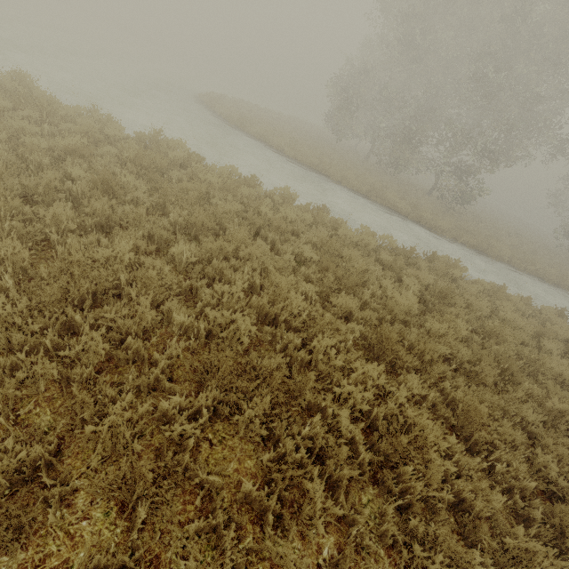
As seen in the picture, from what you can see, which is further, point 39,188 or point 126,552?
point 39,188

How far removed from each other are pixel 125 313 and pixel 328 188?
1386 cm

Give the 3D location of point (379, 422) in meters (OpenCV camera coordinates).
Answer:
(1.28, 1.87, 3.86)

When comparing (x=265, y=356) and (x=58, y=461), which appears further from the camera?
(x=265, y=356)

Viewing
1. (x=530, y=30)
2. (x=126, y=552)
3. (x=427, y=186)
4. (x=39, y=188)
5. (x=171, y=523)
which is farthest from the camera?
(x=427, y=186)

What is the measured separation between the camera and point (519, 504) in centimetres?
371

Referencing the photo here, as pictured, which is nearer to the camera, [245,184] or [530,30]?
[245,184]

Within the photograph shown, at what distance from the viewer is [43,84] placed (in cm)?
1147

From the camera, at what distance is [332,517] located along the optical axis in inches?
115

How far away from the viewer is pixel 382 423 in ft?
12.5

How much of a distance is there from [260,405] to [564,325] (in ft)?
37.9

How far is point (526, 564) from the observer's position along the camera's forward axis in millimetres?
2947

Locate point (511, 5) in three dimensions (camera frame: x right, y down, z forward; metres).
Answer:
(13.36, -16.39, 16.73)

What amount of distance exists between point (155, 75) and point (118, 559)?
32689mm

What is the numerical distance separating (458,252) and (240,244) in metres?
13.4

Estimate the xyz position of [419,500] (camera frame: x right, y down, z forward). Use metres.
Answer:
(1.58, 2.53, 3.34)

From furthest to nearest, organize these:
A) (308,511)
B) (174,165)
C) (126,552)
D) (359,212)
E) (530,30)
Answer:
1. (530,30)
2. (359,212)
3. (174,165)
4. (308,511)
5. (126,552)

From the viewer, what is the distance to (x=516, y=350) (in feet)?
23.0

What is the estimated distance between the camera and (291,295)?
4906mm

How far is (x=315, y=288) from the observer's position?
5.77 meters

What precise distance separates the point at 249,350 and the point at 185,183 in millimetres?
4474

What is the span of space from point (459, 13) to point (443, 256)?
72.2 ft
